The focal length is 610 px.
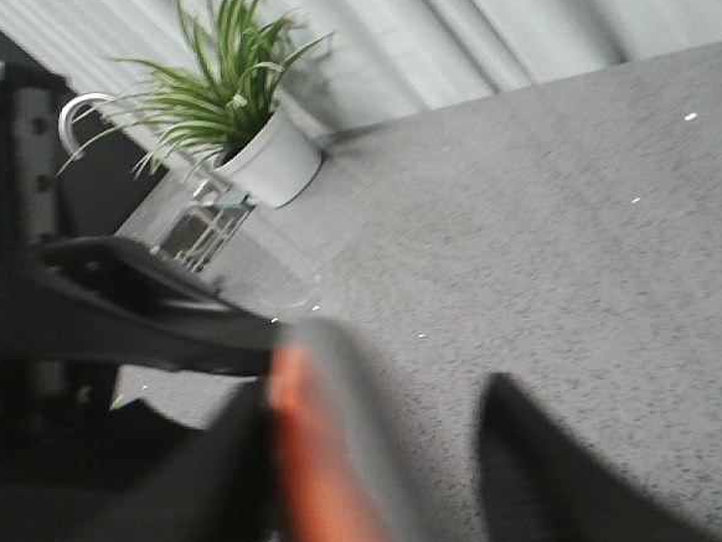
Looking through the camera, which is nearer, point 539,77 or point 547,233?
point 547,233

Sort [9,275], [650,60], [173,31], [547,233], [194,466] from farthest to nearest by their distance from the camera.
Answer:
[173,31] > [650,60] > [547,233] > [9,275] > [194,466]

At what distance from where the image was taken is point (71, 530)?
0.231ft

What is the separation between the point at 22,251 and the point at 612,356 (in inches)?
14.04

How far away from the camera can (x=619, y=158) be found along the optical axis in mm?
533

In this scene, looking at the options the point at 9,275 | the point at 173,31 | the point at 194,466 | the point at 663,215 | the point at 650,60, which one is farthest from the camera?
the point at 173,31

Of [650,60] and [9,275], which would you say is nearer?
[9,275]

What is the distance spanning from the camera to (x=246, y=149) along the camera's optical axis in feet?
3.357

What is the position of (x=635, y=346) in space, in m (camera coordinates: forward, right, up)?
(0.398, 0.181, -0.050)

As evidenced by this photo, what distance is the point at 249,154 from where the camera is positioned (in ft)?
3.375

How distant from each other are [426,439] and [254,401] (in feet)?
1.261

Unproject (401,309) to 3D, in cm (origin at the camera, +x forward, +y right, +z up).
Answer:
(62.9, 4.2, -4.0)

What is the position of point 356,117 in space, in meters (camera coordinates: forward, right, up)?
(1.042, -0.007, 0.265)

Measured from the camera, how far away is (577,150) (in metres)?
0.585

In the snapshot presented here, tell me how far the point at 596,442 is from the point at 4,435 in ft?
0.561

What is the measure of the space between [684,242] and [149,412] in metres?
0.372

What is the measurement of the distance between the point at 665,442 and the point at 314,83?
2.711ft

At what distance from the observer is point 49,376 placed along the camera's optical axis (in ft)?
0.644

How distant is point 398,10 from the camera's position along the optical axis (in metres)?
0.771

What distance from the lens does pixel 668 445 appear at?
1.124 feet

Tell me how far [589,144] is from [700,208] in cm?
16.6

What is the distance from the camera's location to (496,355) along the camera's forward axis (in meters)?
0.485

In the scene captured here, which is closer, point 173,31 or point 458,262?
point 458,262
